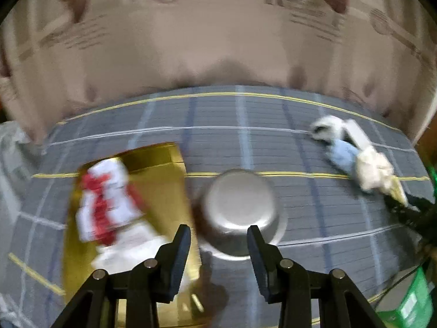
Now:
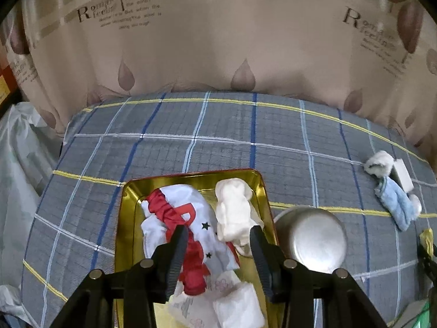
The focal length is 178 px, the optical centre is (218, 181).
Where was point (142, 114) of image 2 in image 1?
[102, 119]
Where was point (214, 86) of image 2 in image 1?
[161, 87]
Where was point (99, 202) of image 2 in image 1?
[67, 191]
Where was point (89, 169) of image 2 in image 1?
[61, 168]
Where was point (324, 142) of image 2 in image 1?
[264, 117]
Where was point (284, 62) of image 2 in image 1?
[216, 54]
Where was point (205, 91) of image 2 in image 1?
[154, 92]
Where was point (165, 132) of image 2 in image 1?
[119, 130]
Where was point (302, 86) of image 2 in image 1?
[239, 72]
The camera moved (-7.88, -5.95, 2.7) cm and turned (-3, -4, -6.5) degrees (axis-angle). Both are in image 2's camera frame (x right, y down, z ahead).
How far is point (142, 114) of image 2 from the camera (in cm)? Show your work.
Same point in image 1: (102, 119)
Lens distortion: too large to triangulate
Estimated depth: about 34.6 cm
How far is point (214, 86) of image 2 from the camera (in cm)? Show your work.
Same point in image 1: (161, 87)
Lens distortion: too large to triangulate
Estimated depth: about 35.3 cm
